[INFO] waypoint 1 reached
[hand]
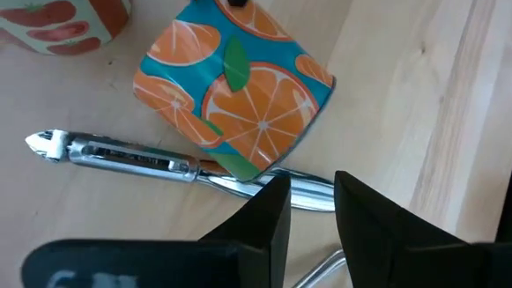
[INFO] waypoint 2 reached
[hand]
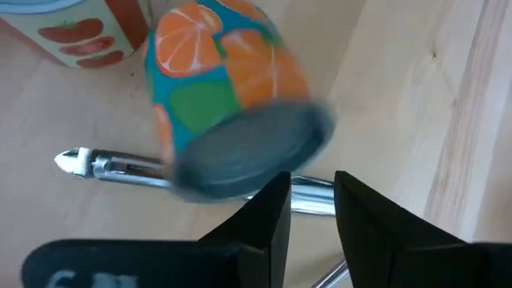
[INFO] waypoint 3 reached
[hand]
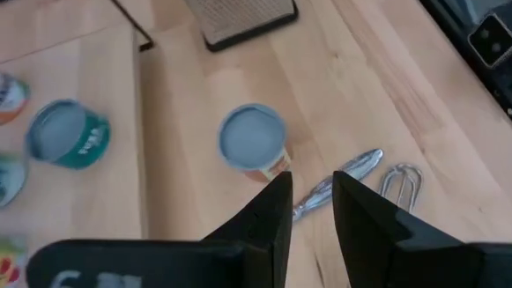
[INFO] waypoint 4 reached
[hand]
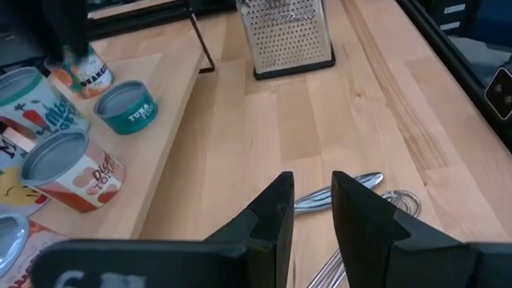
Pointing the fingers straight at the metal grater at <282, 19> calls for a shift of 1.5 cm to the left and 6.8 cm up.
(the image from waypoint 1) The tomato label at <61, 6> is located 10.8 cm from the end effector's fingertips.
